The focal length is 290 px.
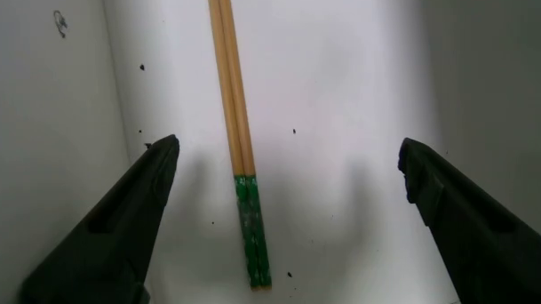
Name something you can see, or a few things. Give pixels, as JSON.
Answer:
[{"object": "chopsticks", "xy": [238, 127]}]

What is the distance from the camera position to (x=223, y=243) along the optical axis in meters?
0.174

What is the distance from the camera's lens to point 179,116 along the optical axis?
0.547 feet

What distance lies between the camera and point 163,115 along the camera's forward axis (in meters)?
0.166

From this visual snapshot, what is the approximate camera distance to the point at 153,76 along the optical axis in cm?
16.5
